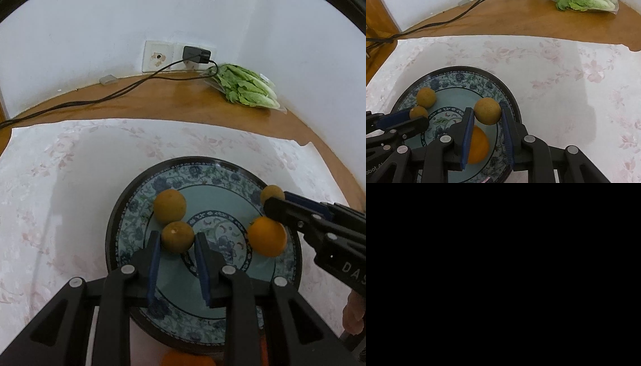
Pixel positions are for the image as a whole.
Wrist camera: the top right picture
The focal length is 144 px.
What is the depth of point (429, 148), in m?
0.07
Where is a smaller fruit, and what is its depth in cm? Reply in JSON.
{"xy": [418, 112], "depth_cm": 15.3}
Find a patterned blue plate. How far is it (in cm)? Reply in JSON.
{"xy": [502, 170], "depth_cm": 10.6}
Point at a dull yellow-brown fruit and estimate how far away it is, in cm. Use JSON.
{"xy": [487, 111], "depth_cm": 11.5}
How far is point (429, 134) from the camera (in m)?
0.15
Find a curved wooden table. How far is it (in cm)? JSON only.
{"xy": [512, 21], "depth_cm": 28.3}
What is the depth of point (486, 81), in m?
0.17
